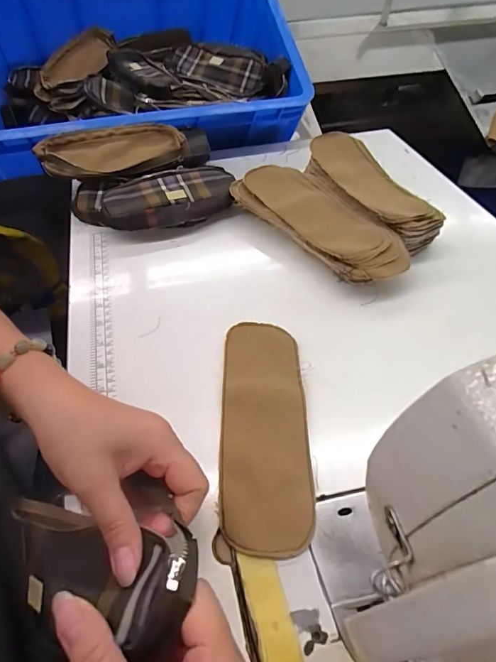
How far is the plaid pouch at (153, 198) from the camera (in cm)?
52.6
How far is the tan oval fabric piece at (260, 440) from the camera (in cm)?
33.8
